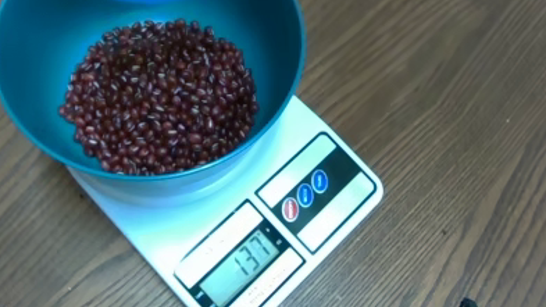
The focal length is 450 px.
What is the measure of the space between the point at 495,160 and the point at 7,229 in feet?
1.17

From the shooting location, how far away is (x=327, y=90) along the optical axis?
1.180 feet

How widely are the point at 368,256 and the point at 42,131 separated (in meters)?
0.22

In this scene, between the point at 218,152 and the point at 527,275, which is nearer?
the point at 218,152

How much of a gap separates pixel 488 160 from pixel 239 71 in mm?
201

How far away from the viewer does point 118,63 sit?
0.28m

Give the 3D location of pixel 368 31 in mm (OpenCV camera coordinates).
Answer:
(78, -101, 386)

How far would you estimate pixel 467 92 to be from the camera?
374mm

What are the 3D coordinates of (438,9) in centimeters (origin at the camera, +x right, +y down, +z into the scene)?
(14.0, -12.3, 40.3)

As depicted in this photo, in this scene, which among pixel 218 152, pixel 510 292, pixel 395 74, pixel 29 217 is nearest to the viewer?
pixel 218 152

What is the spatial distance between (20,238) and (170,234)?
10.5cm

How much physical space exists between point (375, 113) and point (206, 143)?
0.15 meters

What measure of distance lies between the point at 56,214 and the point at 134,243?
6.5 centimetres

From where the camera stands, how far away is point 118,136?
0.875 feet

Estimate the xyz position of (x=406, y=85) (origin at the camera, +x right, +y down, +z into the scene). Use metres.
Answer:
(0.105, -0.053, 0.370)

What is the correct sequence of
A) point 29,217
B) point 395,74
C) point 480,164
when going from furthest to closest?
point 395,74, point 480,164, point 29,217

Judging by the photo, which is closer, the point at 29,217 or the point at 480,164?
the point at 29,217

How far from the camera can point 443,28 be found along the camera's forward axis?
39.6cm

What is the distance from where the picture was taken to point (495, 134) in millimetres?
362

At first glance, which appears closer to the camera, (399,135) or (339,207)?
(339,207)

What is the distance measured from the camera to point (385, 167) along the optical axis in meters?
0.34

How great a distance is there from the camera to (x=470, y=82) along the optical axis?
37.7 cm

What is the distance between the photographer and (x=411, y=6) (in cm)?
40.2
